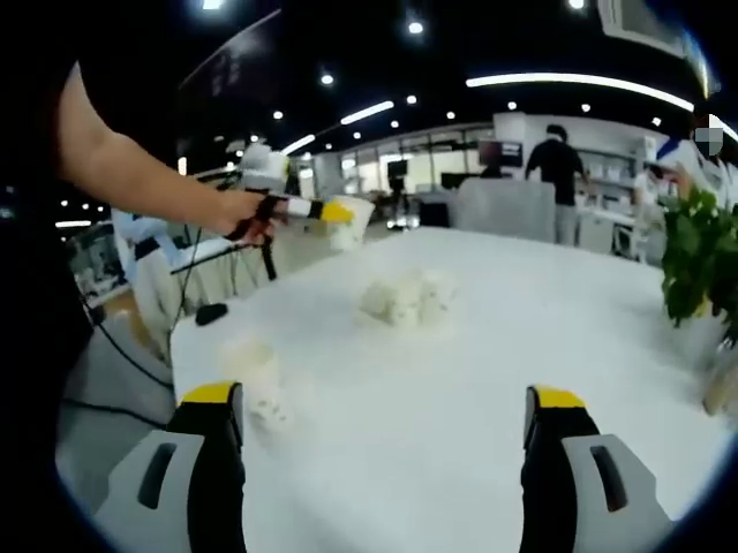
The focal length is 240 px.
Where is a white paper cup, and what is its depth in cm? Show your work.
Pixel: (344, 235)
Edges: (347, 250), (354, 197)
Span in pixels = √((354 − 347)² + (250 − 197)²) = 53 px
Physical span ≈ 8.3 cm
Distance = focal length × physical span ÷ span in pixels = 240 × 8.3 ÷ 53 = 37.6 cm
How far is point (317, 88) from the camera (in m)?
2.873
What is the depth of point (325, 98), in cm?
331.2
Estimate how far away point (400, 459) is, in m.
0.199
